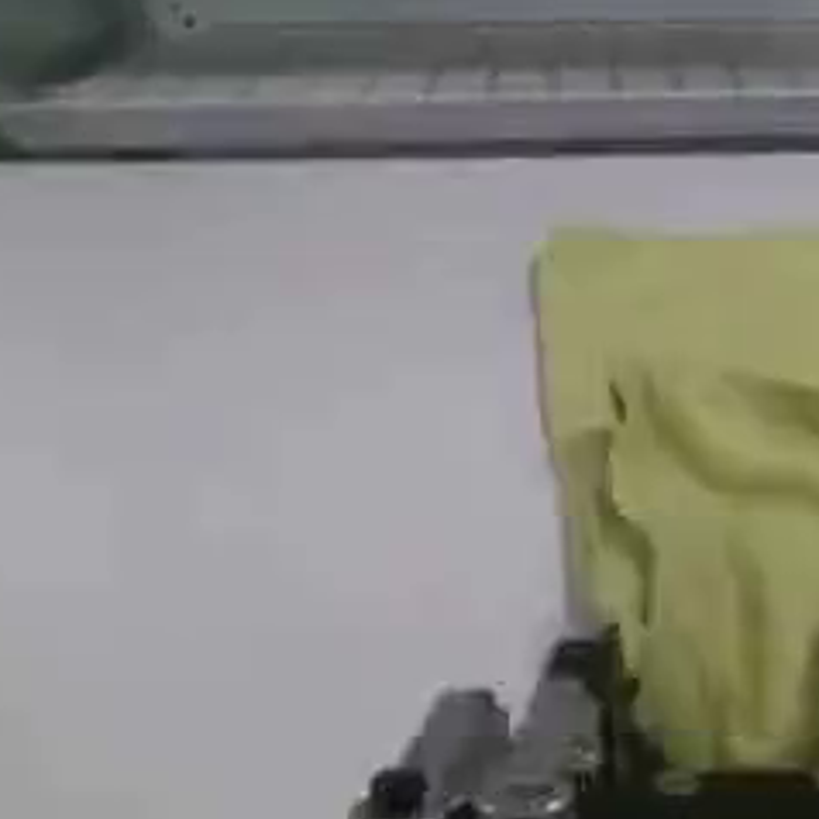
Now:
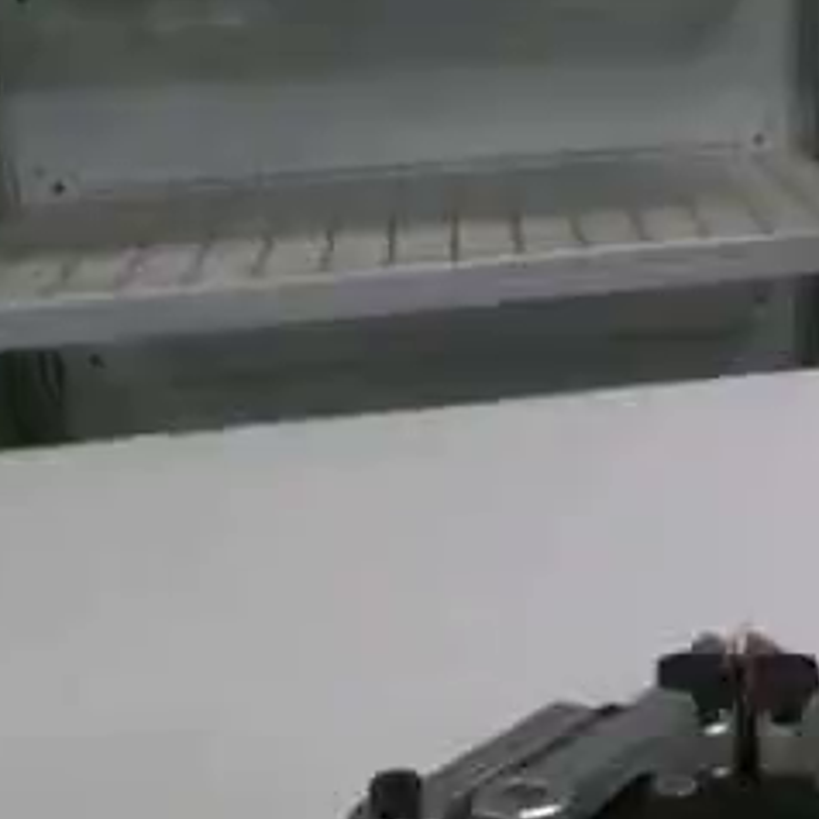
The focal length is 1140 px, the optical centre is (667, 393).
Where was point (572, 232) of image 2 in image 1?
[669, 81]
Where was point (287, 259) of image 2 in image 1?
[397, 86]
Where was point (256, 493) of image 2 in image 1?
[320, 201]
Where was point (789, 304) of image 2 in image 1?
out of view
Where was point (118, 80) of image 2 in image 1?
out of view
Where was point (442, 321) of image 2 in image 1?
hidden
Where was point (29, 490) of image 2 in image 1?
[119, 188]
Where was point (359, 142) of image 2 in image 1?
out of view
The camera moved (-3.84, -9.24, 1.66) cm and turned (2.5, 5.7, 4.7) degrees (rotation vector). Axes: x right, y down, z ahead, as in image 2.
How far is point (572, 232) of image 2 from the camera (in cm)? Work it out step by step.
Match in image 1: (669, 81)
Lens distortion: small
With the camera's turn undone = (669, 81) rotated by (-2.5, -5.7, -4.7) degrees = (532, 138)
Disparity in y = 138 - 232 = -94 px
Pixels from centre = 138 - 393 = -255 px
Depth = (focal length * move down - pixels from centre * move ahead) / disparity = (1140 * (-9.24) - (-255) * 1.66) / (-94) = (-10533.6 - (-423.3)) / (-94) = -10110.3 / (-94) = 107.6 cm
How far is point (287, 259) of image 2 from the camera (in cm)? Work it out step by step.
Match in image 1: (397, 86)
Lens distortion: small
With the camera's turn undone = (397, 86) rotated by (-2.5, -5.7, -4.7) degrees = (255, 159)
Disparity in y = 159 - 259 = -100 px
Pixels from centre = 159 - 393 = -234 px
Depth = (focal length * move down - pixels from centre * move ahead) / disparity = (1140 * (-9.24) - (-234) * 1.66) / (-100) = (-10533.6 - (-388.44)) / (-100) = -10145.16 / (-100) = 101.5 cm
